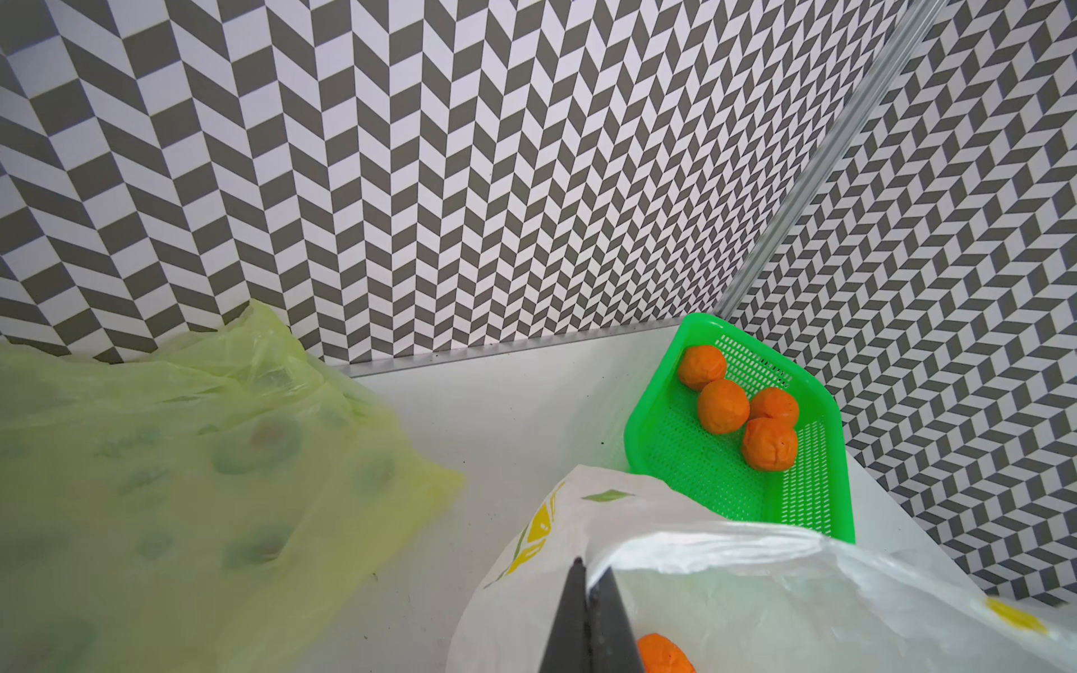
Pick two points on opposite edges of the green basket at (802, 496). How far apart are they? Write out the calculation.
Physical size ~ 26.2 cm
Opposite edges: (650, 382), (848, 479)
Apparent size = sqrt((848 - 650)**2 + (479 - 382)**2) = 220 px
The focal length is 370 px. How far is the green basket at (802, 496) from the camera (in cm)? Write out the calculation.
Depth = focal length * physical size / apparent size = 370 * 26.2 / 220 = 44.1 cm
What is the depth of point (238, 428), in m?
0.337
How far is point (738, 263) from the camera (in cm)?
76.2
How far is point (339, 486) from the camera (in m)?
0.347
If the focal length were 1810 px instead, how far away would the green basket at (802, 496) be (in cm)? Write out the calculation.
Depth = focal length * physical size / apparent size = 1810 * 26.2 / 220 = 215.6 cm
